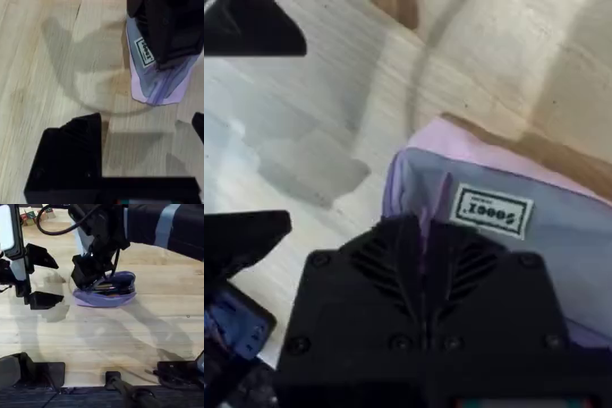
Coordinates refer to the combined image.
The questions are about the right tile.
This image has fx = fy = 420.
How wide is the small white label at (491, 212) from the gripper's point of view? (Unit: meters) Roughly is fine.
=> 0.02
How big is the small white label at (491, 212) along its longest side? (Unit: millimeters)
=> 38
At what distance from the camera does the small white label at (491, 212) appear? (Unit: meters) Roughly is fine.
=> 0.20
